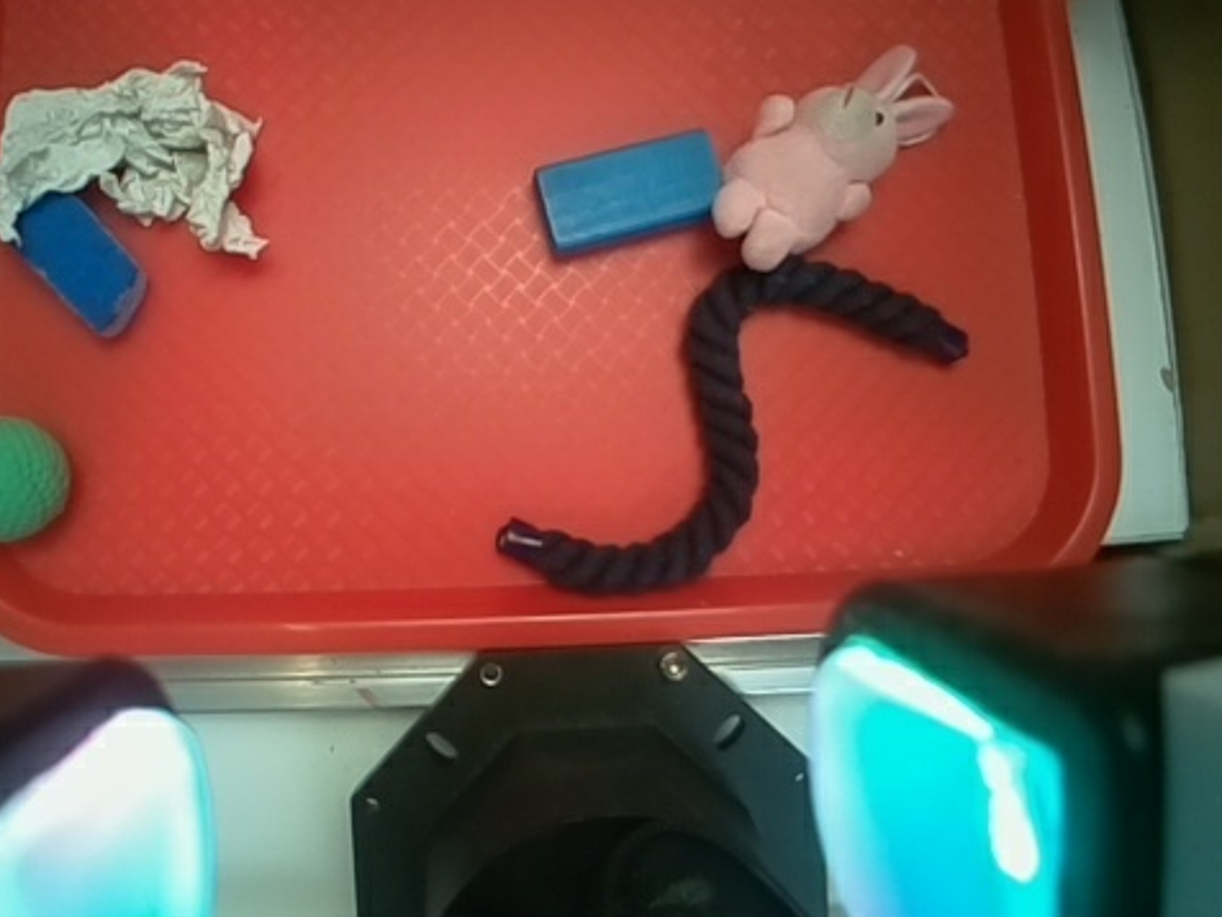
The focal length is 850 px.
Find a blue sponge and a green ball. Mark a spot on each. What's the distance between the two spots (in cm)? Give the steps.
Blue sponge: at (80, 263), depth ≈ 30.9 cm
Green ball: at (1, 479), depth ≈ 29.0 cm
Gap across the image ≈ 8.1 cm
Depth gap = 30.9 − 29.0 = 1.9 cm
Total distance = √(gap across the image² + depth gap²) = √(8.1² + 1.9²) = 8.3 cm
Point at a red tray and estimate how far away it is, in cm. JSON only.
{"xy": [507, 581], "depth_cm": 31.3}
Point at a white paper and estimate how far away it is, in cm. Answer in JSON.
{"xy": [129, 145], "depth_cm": 31.2}
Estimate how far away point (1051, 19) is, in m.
0.318
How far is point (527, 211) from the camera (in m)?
0.324
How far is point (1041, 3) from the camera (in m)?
0.319
